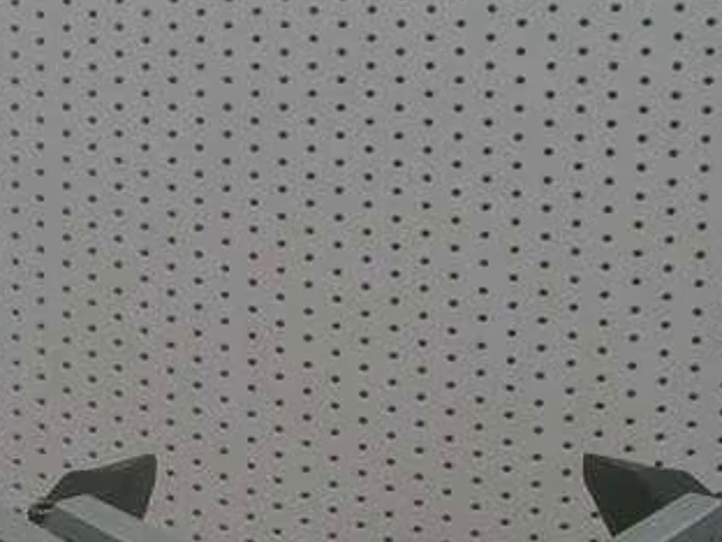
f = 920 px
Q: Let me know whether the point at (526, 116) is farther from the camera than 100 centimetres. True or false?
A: False
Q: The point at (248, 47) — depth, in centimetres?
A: ~54.6 centimetres
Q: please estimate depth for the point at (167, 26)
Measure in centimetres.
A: ~55.2 centimetres
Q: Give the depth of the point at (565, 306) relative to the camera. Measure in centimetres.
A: ~53.2 centimetres
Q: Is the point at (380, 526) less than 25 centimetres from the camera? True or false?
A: False
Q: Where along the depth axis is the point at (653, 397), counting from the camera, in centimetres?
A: ~53.0 centimetres
